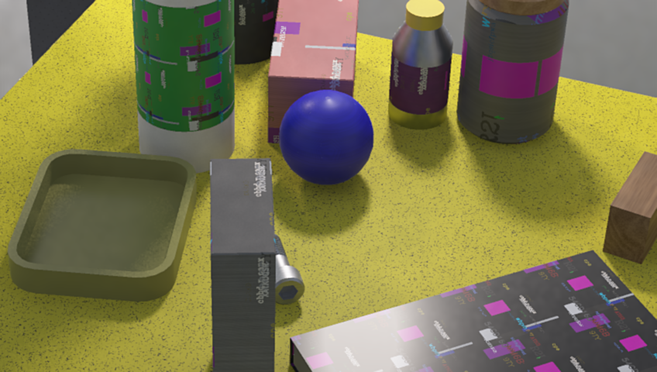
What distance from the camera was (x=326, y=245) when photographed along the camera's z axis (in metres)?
1.18

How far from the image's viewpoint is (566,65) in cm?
177.0

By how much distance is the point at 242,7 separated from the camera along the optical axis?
133.8 cm

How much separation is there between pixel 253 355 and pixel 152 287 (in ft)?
0.58

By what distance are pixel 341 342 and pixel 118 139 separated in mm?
313

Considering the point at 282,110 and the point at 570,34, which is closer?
the point at 282,110

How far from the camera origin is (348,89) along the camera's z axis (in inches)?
49.07

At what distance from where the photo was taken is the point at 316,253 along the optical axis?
1.17 metres

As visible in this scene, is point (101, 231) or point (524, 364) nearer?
point (524, 364)

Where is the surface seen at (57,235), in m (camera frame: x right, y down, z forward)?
(-0.199, 0.036, 1.177)

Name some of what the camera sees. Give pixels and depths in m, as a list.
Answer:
- box (310, 53): 1.269 m
- bolt (287, 277): 1.112 m

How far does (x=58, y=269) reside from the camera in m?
1.12

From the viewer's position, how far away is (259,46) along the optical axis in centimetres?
136.6

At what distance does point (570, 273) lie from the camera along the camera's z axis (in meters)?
1.12

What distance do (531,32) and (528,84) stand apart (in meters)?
0.05

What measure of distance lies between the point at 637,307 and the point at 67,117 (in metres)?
0.49

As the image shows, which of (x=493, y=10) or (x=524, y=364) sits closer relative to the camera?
(x=524, y=364)

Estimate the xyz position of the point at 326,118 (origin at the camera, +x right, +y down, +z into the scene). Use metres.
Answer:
(-0.001, -0.051, 1.193)
